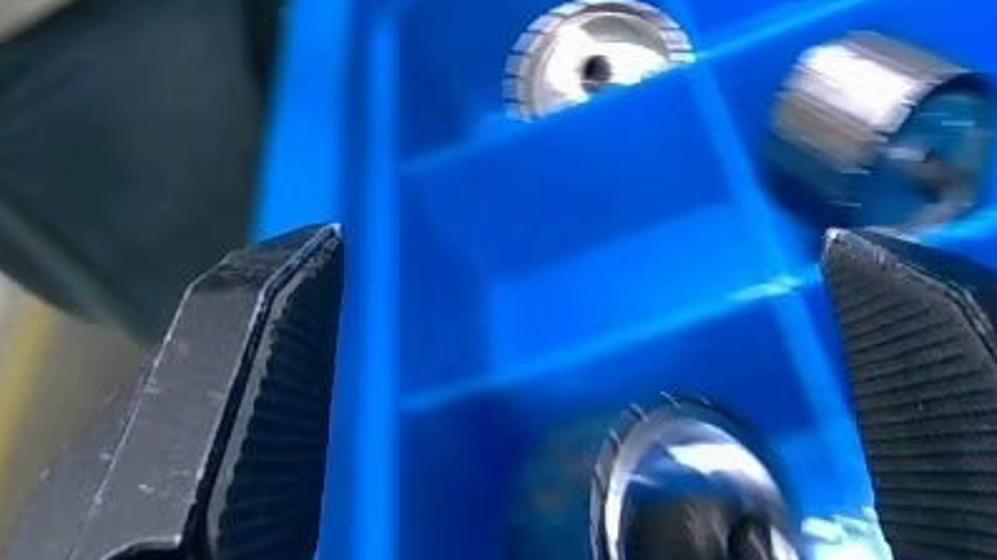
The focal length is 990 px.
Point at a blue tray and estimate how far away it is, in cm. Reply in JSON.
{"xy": [571, 262], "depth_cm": 17.9}
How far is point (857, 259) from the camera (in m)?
0.095
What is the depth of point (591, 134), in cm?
16.8
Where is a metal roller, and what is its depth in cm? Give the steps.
Location: (885, 126)
Edge pixels: (774, 107), (985, 170)
Span in pixels = sqrt((985 - 774)^2 + (170 - 107)^2) = 220 px
Real span ≈ 3.4 cm
Distance = focal length * real span / span in pixels = 990 * 3.4 / 220 = 15.3 cm
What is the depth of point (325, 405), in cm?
8.5
